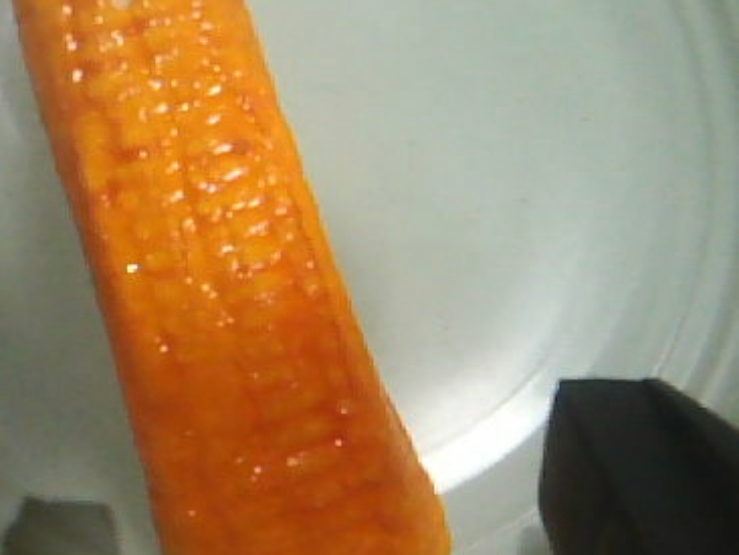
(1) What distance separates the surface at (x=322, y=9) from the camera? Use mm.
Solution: 180 mm
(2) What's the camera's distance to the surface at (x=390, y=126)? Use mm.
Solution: 182 mm
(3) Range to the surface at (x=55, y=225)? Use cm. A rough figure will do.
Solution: 17 cm
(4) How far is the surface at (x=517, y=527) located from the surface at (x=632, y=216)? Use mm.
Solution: 61 mm
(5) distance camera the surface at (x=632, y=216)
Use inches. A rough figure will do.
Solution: 8 in
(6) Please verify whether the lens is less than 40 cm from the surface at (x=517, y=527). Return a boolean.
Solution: true
